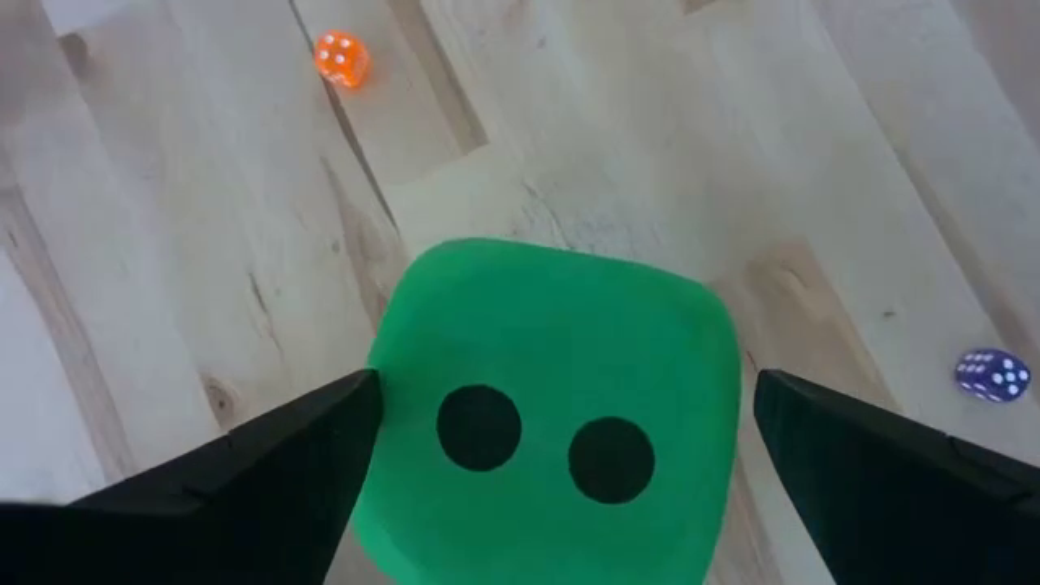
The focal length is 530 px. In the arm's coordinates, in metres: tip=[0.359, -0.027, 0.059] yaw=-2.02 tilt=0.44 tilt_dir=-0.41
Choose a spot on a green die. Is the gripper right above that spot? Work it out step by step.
Green die: pixel (554, 358)
Going straight down, the gripper lands at: (572, 388)
Gap right in the picture ≈ -0.003 m
Gap up in the picture ≈ 0.006 m
Picture right, in the arm's axes = (cos(yaw), sin(yaw)) = (cos(-2.02), sin(-2.02)) = (-0.434, -0.901)
Picture up, in the arm's axes = (-sin(yaw), cos(yaw)) = (0.901, -0.434)
Move = gap right × picture right + gap up × picture up = -0.003 × (-0.434, -0.901) + 0.006 × (0.901, -0.434) = (0.007, 0.000) m
New position = tip + move = (0.359, -0.027) + (0.007, 0.000) = (0.366, -0.027) m
Distance to move = √(0.007² + 0.000²) = 0.007 m
Lined up (within 0.02 m)? 0.007 < 0.02, so yes
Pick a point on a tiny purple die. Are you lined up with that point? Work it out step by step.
Tiny purple die: pixel (992, 374)
Going straight down, the gripper lands at: (572, 388)
Gap right in the picture ≈ 0.143 m
Gap up in the picture ≈ -0.002 m
Picture right, in the arm's axes = (cos(yaw), sin(yaw)) = (cos(-2.02), sin(-2.02)) = (-0.434, -0.901)
Picture up, in the arm's axes = (-sin(yaw), cos(yaw)) = (0.901, -0.434)
Move = gap right × picture right + gap up × picture up = 0.143 × (-0.434, -0.901) + (-0.002) × (0.901, -0.434) = (-0.064, -0.128) m
New position = tip + move = (0.359, -0.027) + (-0.064, -0.128) = (0.295, -0.155) m
Distance to move = √((-0.064)² + (-0.128)²) = 0.143 m
Lined up (within 0.02 m)? 0.143 ≥ 0.02, so no
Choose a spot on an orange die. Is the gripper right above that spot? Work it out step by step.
Orange die: pixel (342, 54)
Going straight down, the gripper lands at: (572, 388)
Gap right in the picture ≈ -0.075 m
Gap up in the picture ≈ 0.112 m
Picture right, in the arm's axes = (cos(yaw), sin(yaw)) = (cos(-2.02), sin(-2.02)) = (-0.434, -0.901)
Picture up, in the arm's axes = (-sin(yaw), cos(yaw)) = (0.901, -0.434)
Move = gap right × picture right + gap up × picture up = -0.075 × (-0.434, -0.901) + 0.112 × (0.901, -0.434) = (0.133, 0.019) m
New position = tip + move = (0.359, -0.027) + (0.133, 0.019) = (0.492, -0.008) m
Distance to move = √(0.133² + 0.019²) = 0.134 m
Lined up (within 0.02 m)? 0.134 ≥ 0.02, so no
